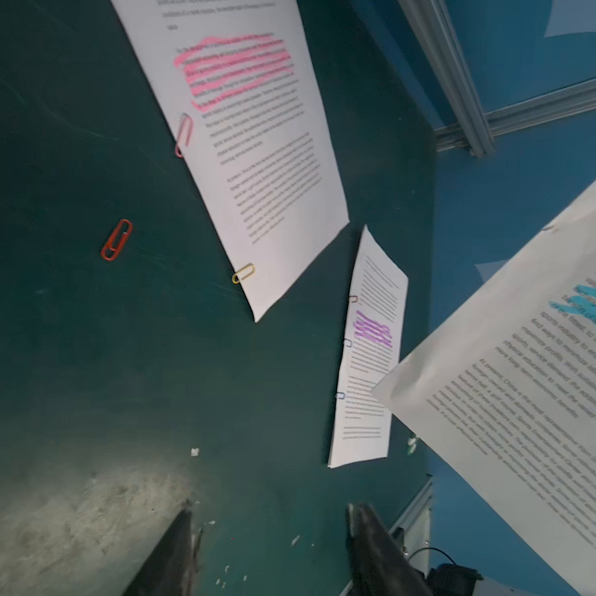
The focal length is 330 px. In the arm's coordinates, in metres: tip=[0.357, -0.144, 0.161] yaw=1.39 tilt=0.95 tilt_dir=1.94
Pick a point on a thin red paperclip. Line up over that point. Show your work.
Thin red paperclip: pixel (186, 118)
Going straight down, the gripper lands at: (76, 415)
Gap right in the image ≈ 0.072 m
Gap up in the image ≈ 0.182 m
Image right, in the arm's axes = (cos(yaw), sin(yaw)) = (cos(1.39), sin(1.39)) = (0.180, 0.984)
Image up, in the arm's axes = (-sin(yaw), cos(yaw)) = (-0.984, 0.180)
Move = gap right × image right + gap up × image up = 0.072 × (0.180, 0.984) + 0.182 × (-0.984, 0.180) = (-0.166, 0.104) m
Target = tip + move = (0.357, -0.144) + (-0.166, 0.104) = (0.191, -0.040) m
Distance to move = √((-0.166)² + 0.104²) = 0.196 m
Lined up before the move (within 0.02 m)? 0.196 ≥ 0.02, so no
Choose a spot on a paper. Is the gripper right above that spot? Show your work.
Paper: pixel (223, 54)
Going straight down, the gripper lands at: (76, 415)
Gap right in the image ≈ 0.105 m
Gap up in the image ≈ 0.240 m
Image right, in the arm's axes = (cos(yaw), sin(yaw)) = (cos(1.39), sin(1.39)) = (0.180, 0.984)
Image up, in the arm's axes = (-sin(yaw), cos(yaw)) = (-0.984, 0.180)
Move = gap right × image right + gap up × image up = 0.105 × (0.180, 0.984) + 0.240 × (-0.984, 0.180) = (-0.217, 0.147) m
Target = tip + move = (0.357, -0.144) + (-0.217, 0.147) = (0.140, 0.003) m
Distance to move = √((-0.217)² + 0.147²) = 0.262 m
Lined up (within 0.02 m)? 0.262 ≥ 0.02, so no
